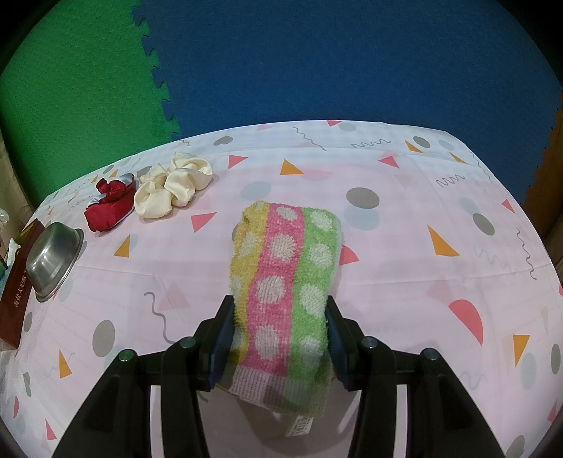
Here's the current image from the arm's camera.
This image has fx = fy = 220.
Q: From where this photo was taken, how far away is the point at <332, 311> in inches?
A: I'd say 3.7 inches.
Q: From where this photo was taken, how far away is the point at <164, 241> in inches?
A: I'd say 6.9 inches.
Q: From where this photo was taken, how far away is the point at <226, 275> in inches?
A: I'd say 5.7 inches.
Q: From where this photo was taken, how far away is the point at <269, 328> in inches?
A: I'd say 3.6 inches.
